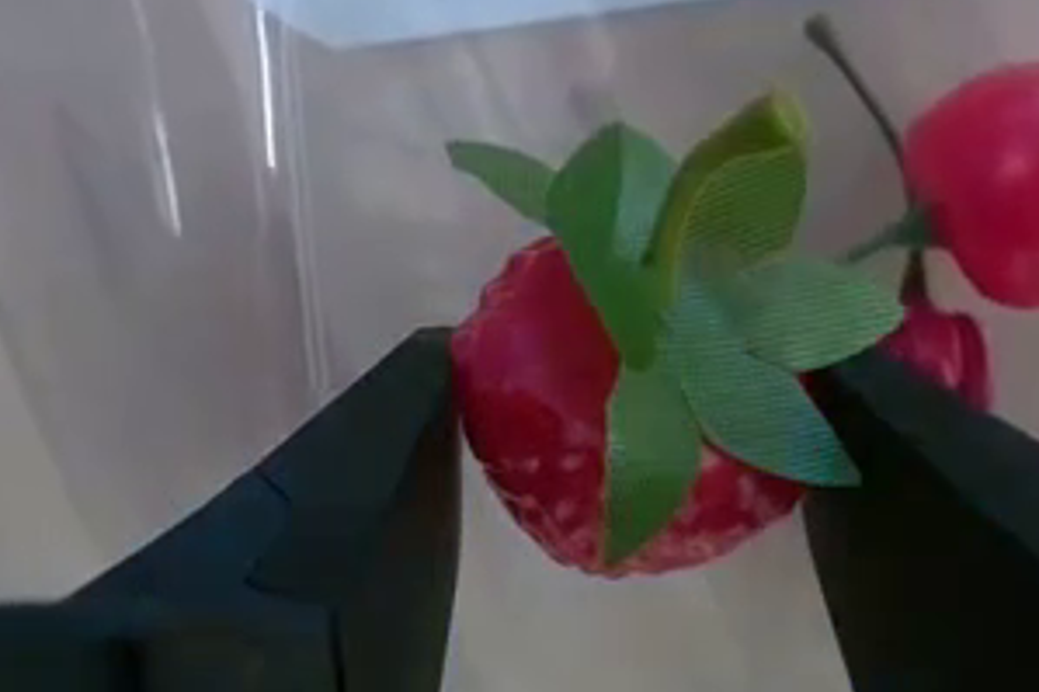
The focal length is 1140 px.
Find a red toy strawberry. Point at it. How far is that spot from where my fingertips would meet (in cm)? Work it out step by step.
Where the fingertips would meet: pixel (641, 382), depth ~ 10.9 cm
Red toy strawberry: pixel (641, 339), depth ~ 9.3 cm
Forward = object depth - fingertip depth = 9.3 - 10.9 = -1.6 cm
Right of the fingertips ~ -0.2 cm
Down from the fingertips ~ -0.6 cm
Total distance = sqrt(forward**2 + right**2 + down**2) = sqrt((-1.6)**2 + (-0.2)**2 + (-0.6)**2) = 1.7 cm
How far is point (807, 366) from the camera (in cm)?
9.5
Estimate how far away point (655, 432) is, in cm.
9.0
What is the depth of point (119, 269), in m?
0.140
